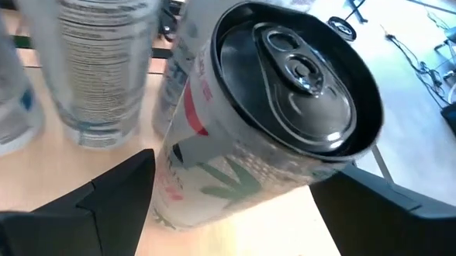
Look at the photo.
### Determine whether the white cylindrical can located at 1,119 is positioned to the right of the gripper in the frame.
no

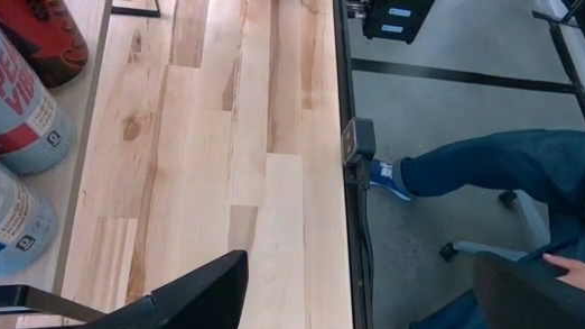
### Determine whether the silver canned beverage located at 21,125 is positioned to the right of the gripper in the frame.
no

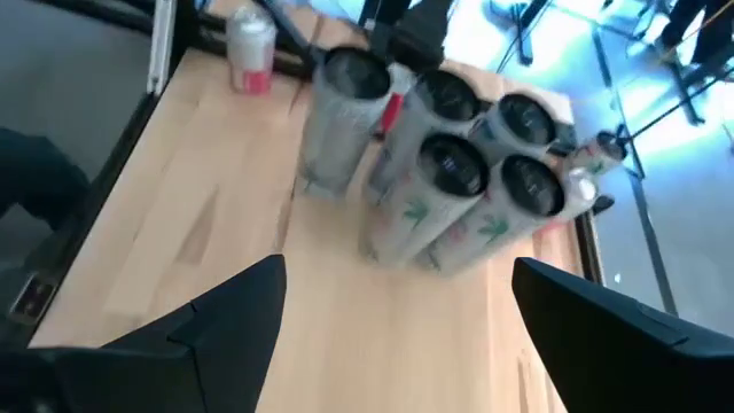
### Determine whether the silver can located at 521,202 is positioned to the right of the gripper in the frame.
yes

